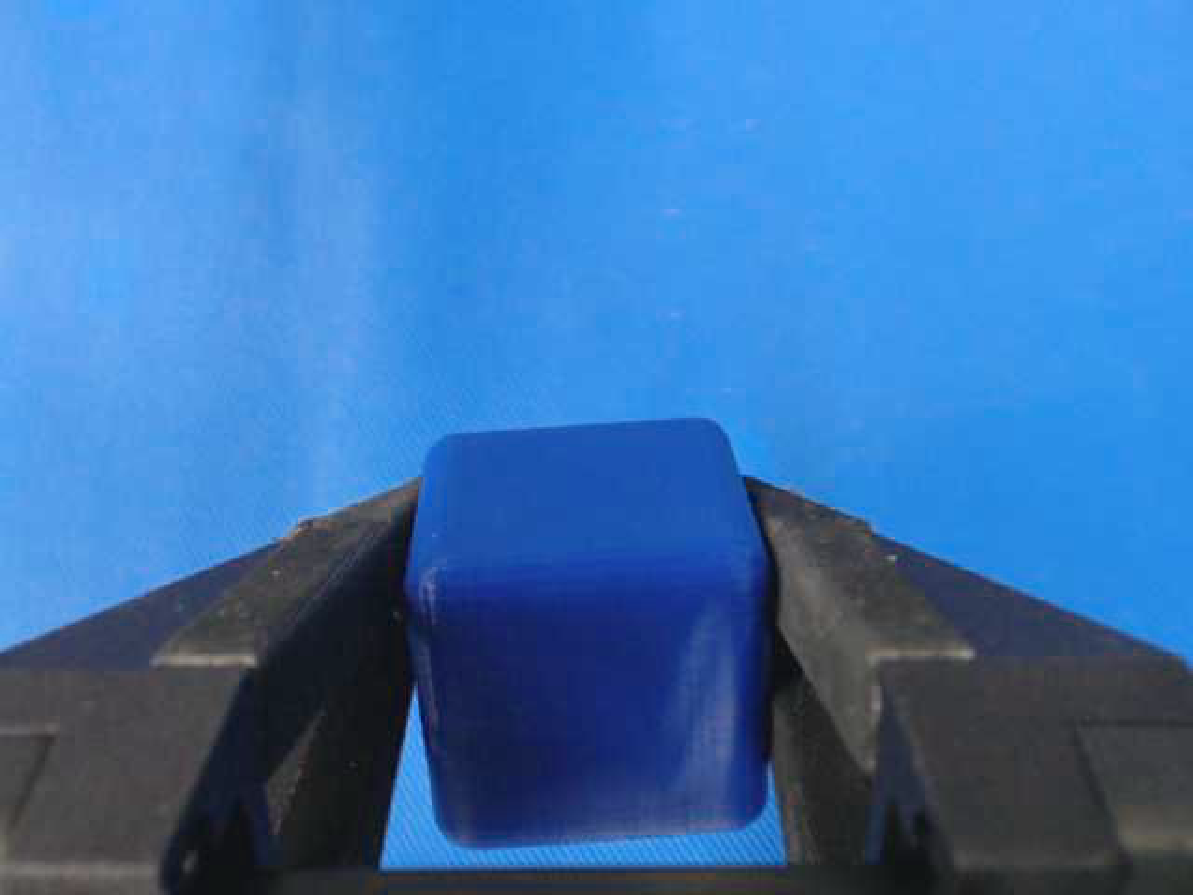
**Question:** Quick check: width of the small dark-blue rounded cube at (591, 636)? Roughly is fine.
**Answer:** Approximately 4 cm.

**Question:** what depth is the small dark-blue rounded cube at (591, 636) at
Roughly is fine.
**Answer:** It's 12 cm away.

